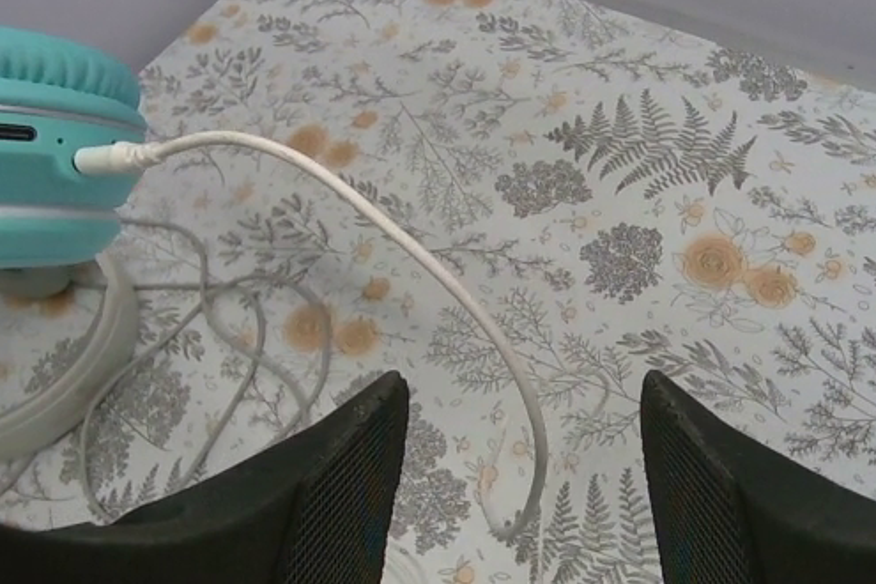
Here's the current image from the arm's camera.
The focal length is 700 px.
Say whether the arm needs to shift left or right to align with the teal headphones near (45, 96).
left

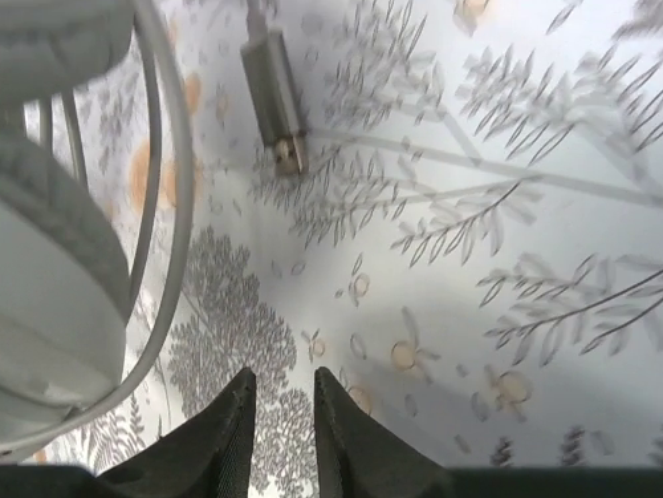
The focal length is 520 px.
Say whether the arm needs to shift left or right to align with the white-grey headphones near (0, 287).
left

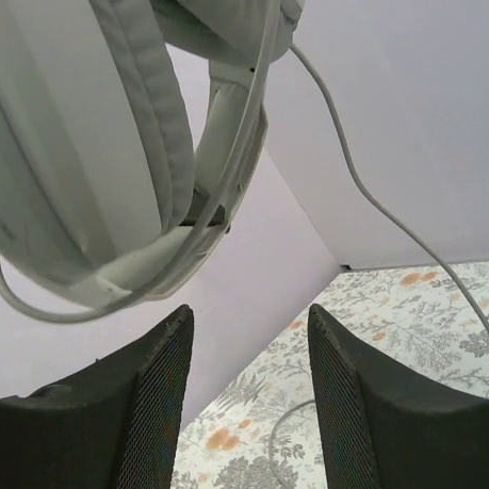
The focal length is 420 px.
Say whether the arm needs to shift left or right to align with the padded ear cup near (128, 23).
left

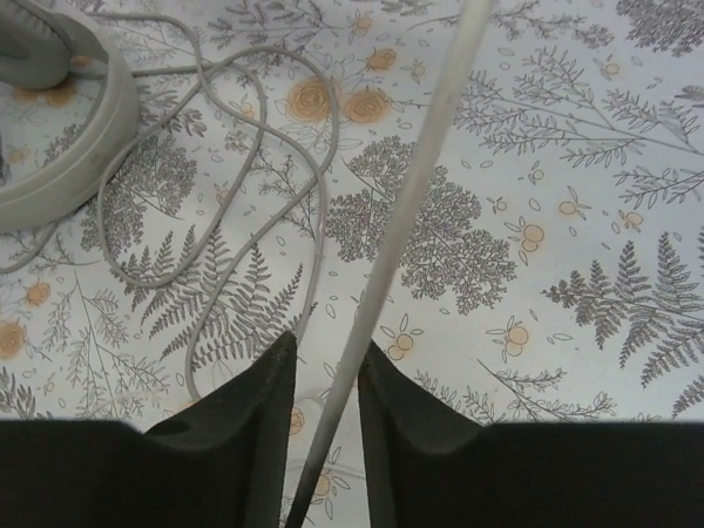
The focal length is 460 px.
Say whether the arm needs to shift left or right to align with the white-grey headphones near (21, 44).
left

